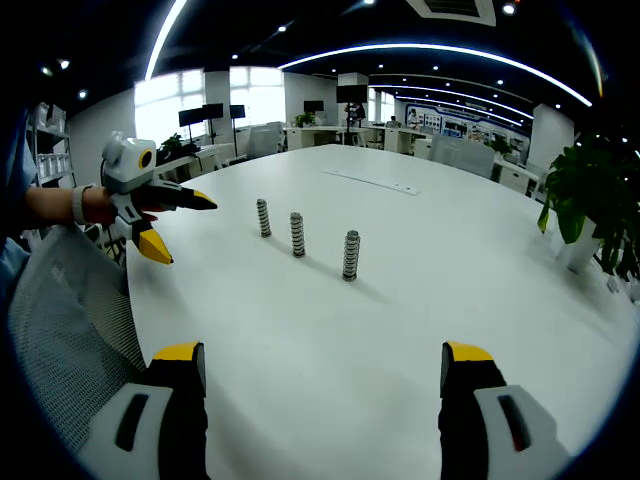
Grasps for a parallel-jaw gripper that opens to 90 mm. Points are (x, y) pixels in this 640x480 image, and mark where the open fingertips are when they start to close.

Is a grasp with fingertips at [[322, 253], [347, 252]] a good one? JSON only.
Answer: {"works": false, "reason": "finger_hits_object"}

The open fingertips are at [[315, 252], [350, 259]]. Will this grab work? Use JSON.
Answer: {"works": false, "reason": "finger_hits_object"}

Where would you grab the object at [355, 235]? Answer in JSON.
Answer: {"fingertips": [[322, 256], [379, 257]]}

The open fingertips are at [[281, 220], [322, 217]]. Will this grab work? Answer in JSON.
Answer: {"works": false, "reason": "misses"}

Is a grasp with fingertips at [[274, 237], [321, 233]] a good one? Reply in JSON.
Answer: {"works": true}

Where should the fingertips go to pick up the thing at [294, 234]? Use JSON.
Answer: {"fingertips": [[286, 241], [308, 233]]}

